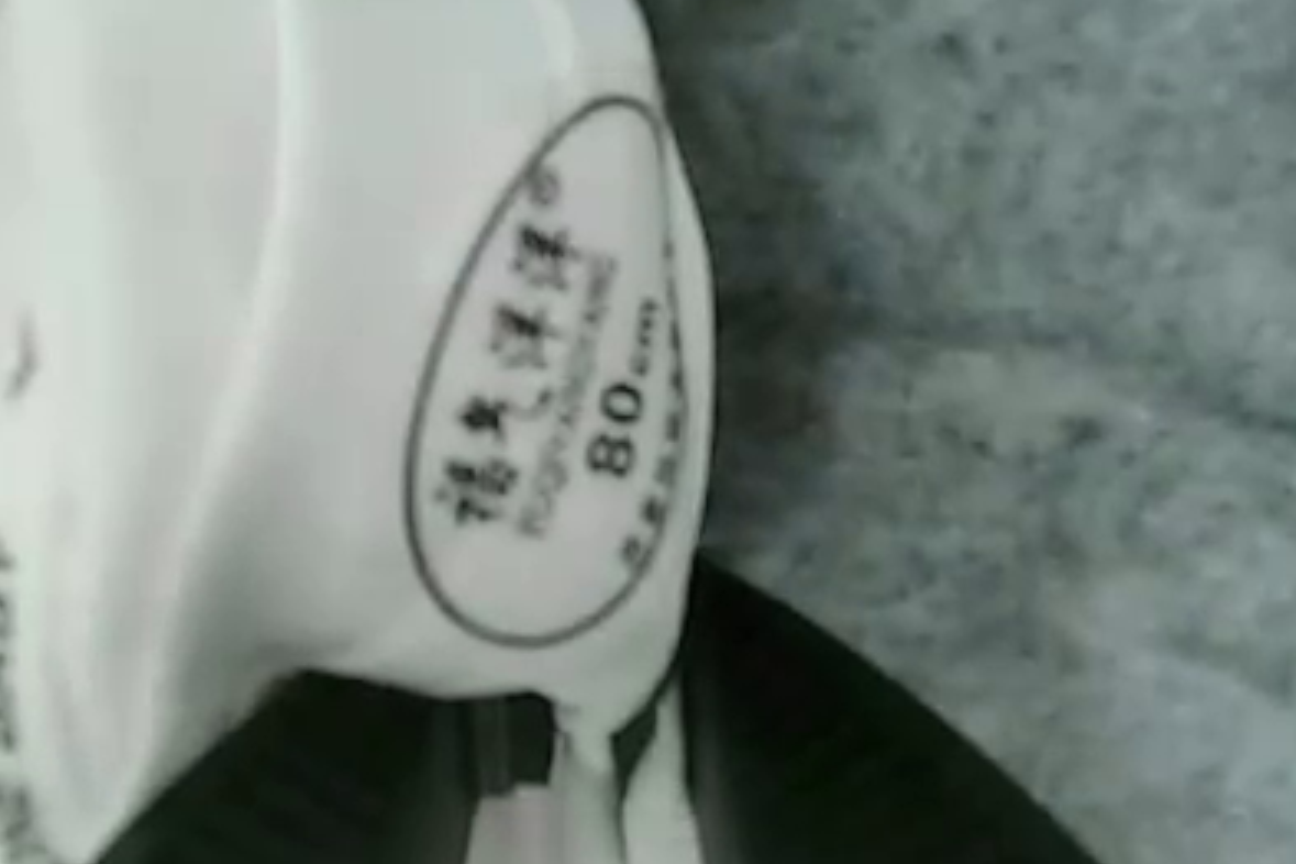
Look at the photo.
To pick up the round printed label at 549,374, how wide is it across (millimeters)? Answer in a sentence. The estimated width of the round printed label at 549,374 is 17 millimeters.
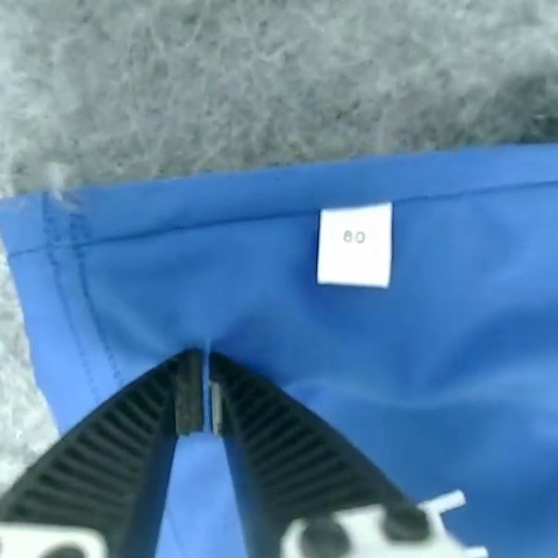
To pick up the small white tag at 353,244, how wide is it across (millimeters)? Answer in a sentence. The estimated width of the small white tag at 353,244 is 15 millimeters.
